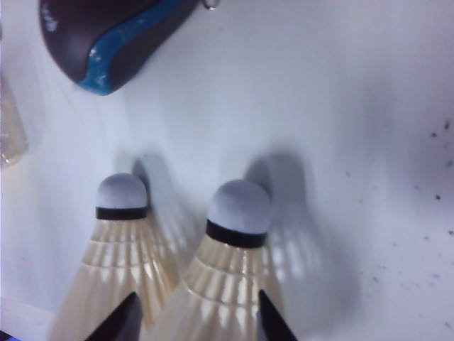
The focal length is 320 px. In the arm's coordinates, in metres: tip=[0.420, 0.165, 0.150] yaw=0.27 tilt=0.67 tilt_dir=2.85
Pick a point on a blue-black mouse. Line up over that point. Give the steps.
Blue-black mouse: pixel (106, 35)
Where the gripper would land: (268, 244)
Error right in the image ≈ -0.069 m
Error up in the image ≈ 0.081 m
Image right, in the arm's axes = (cos(yaw), sin(yaw)) = (cos(0.27), sin(0.27)) = (0.964, 0.267)
Image up, in the arm's axes = (-sin(yaw), cos(yaw)) = (-0.267, 0.964)
Move = error right · image right + error up · image up = -0.069 · (0.964, 0.267) + 0.081 · (-0.267, 0.964) = (-0.088, 0.060) m
Target = tip + move = (0.420, 0.165) + (-0.088, 0.060) = (0.332, 0.225) m
Distance to move = √((-0.088)² + 0.060²) = 0.107 m
Lined up to begin with (within 0.02 m)? 0.107 ≥ 0.02, so no
